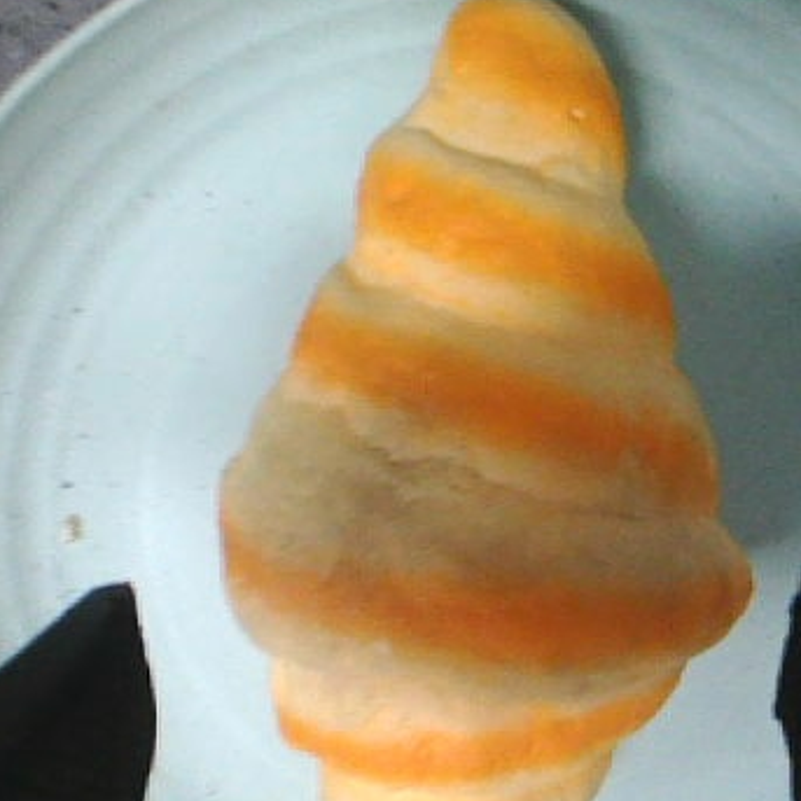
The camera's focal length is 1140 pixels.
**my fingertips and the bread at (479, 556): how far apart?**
44 mm

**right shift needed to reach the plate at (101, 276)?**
no

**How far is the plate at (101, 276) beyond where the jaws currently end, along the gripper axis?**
97 mm

